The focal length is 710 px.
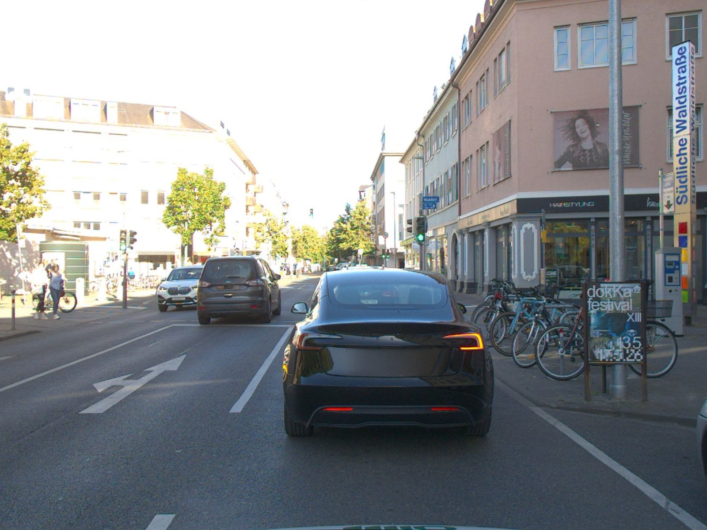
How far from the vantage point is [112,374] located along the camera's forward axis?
10138mm

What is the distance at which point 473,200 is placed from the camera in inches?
1400

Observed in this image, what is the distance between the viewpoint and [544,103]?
26.4m

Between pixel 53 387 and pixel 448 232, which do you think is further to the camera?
pixel 448 232

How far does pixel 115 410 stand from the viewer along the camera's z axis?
24.6 ft

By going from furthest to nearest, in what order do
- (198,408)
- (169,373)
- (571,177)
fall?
1. (571,177)
2. (169,373)
3. (198,408)

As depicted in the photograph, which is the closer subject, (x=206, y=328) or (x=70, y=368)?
(x=70, y=368)

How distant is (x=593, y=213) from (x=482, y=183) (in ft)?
27.8

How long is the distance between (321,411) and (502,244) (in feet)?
88.7

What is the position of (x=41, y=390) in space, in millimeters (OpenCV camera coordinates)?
(-3938, 1511, 9067)

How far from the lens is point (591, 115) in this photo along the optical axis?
84.9ft

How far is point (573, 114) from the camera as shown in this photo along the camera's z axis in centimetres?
2605

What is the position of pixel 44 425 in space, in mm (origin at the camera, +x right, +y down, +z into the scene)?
(-2983, 1473, 6939)

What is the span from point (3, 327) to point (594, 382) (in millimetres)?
15700

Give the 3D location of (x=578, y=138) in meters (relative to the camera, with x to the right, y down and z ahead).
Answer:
(8.24, -4.43, 25.99)

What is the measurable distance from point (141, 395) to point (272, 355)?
3.79 meters

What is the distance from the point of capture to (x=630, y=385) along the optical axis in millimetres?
7860

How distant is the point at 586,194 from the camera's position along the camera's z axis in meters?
25.8

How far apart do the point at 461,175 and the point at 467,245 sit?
409cm

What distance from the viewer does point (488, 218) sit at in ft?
103

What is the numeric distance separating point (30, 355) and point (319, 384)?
31.5ft

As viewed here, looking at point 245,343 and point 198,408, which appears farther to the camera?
point 245,343

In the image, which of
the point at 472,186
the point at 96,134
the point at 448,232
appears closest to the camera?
the point at 472,186
